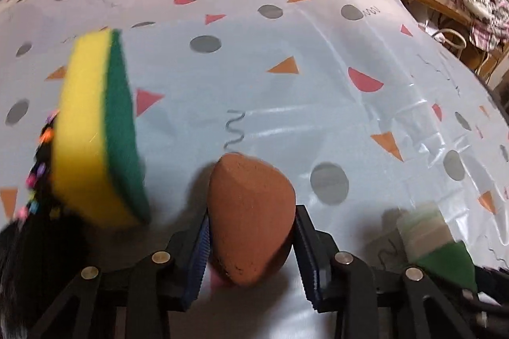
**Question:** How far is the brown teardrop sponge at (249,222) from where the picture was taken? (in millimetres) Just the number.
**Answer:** 101

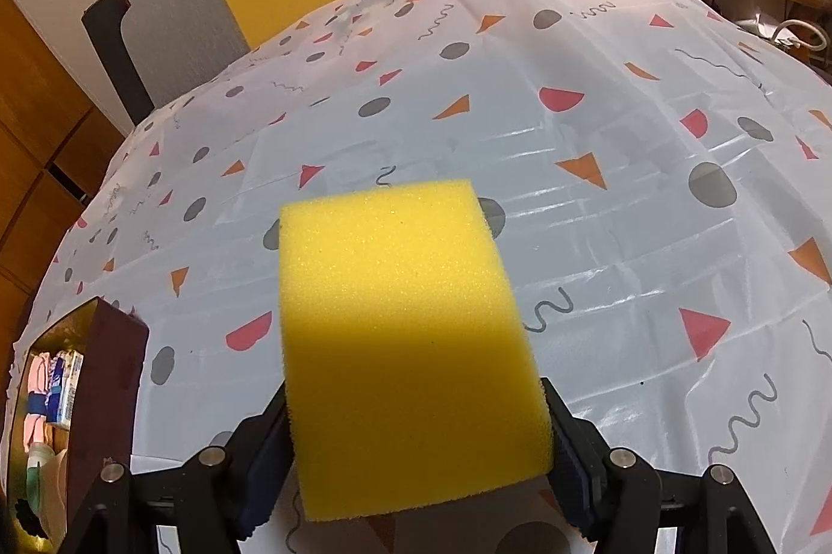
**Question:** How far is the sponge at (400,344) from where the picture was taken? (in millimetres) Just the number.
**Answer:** 95

